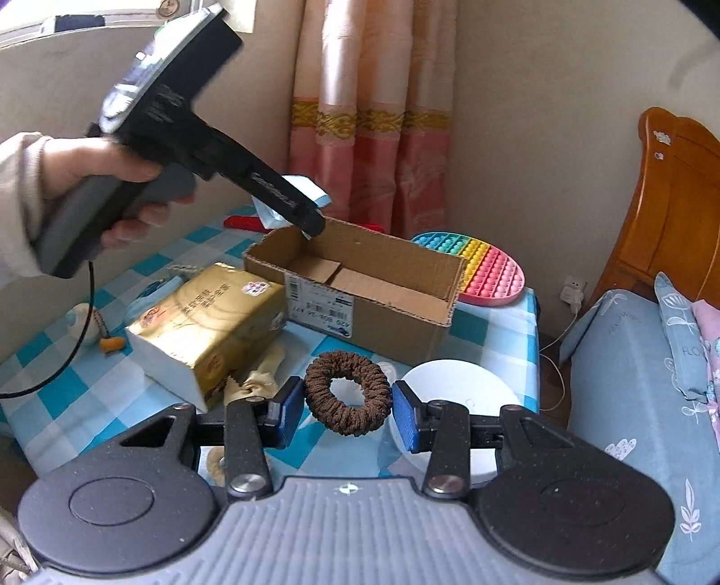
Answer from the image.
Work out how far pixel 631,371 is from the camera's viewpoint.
53.7cm
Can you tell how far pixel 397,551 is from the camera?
4.0cm
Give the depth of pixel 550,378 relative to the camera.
96.9cm
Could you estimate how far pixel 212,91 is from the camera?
43.5cm
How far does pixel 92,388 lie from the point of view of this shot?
26.0cm
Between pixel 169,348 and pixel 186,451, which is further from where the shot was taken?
pixel 169,348
